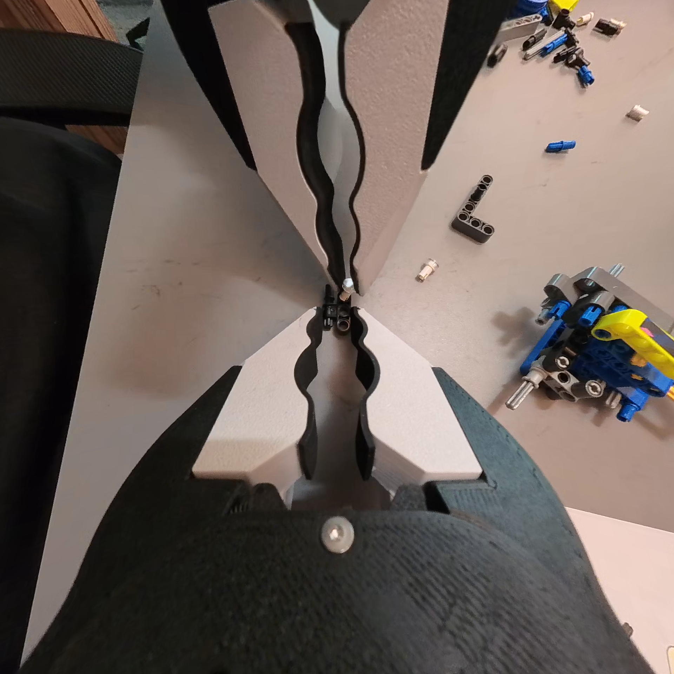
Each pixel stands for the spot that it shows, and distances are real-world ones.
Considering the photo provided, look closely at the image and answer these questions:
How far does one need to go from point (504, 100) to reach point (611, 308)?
175mm

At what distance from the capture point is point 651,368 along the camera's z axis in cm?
11.7

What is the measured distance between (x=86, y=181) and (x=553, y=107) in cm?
32.5

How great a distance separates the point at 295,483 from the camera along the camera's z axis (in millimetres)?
133

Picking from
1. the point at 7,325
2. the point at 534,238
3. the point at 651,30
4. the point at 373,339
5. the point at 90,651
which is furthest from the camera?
the point at 651,30

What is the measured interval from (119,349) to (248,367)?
10.2 centimetres

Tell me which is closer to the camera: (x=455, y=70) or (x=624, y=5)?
(x=455, y=70)

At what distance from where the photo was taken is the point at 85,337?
0.510ft

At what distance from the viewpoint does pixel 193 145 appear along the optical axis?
0.612ft

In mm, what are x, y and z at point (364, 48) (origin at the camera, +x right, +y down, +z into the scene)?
(7, -75, 74)

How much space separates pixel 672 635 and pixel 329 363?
0.592 ft

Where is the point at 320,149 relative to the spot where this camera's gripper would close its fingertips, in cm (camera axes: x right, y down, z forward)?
(-1.1, -11.0, 3.4)

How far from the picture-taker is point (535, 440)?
0.456 feet

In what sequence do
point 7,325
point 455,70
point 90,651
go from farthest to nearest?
1. point 7,325
2. point 455,70
3. point 90,651

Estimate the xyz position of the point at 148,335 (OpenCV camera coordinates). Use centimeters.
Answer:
(-10.1, -0.1, 15.1)

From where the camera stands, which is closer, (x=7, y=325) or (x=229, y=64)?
(x=229, y=64)

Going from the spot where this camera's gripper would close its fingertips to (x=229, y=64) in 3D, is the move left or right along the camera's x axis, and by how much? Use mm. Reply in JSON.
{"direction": "left", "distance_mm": 32}

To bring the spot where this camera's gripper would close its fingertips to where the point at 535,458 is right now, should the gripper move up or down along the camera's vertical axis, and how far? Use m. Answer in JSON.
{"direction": "down", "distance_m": 0.073}

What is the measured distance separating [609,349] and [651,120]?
0.202 m

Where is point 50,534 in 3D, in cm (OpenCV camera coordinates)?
(-12.7, 8.8, 12.6)

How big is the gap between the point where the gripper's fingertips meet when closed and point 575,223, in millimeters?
158

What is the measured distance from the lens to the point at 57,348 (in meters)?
0.146

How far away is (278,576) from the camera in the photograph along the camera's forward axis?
4.5 centimetres

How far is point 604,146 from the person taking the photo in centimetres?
19.0

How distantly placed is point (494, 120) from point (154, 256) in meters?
0.240

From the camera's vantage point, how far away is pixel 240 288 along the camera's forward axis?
0.160 meters
